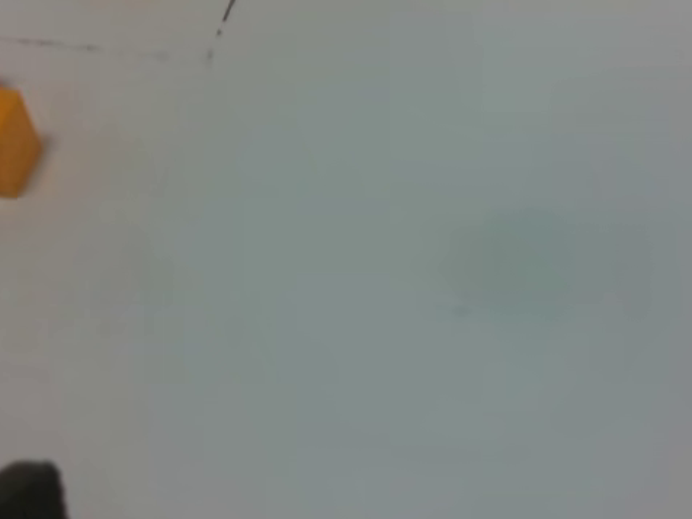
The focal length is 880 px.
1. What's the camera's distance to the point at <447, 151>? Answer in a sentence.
From the lens, the point at <447, 151> is about 44.2 centimeters away.
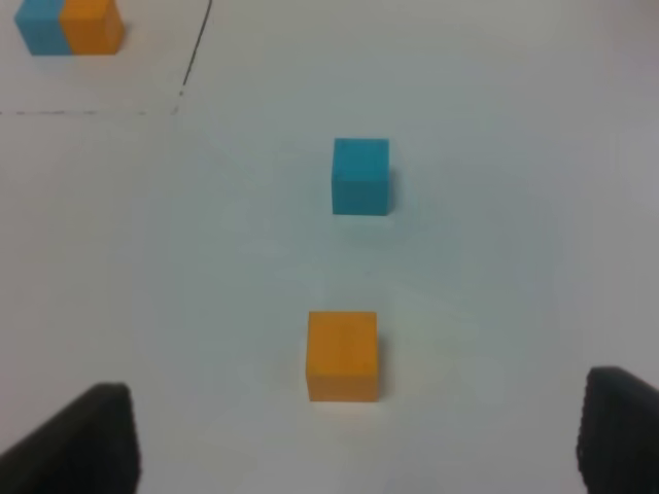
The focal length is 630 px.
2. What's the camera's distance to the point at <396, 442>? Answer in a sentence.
From the lens, the point at <396, 442> is about 32.3 centimeters away.
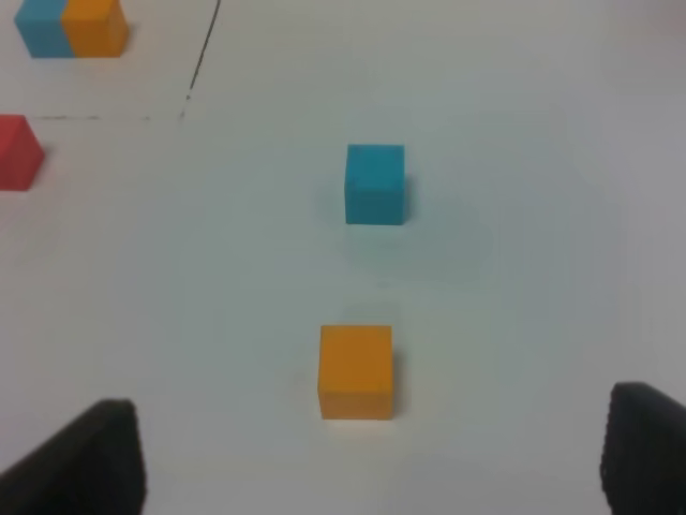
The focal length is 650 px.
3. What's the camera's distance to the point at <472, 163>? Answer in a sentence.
From the lens, the point at <472, 163> is about 44.8 centimeters away.
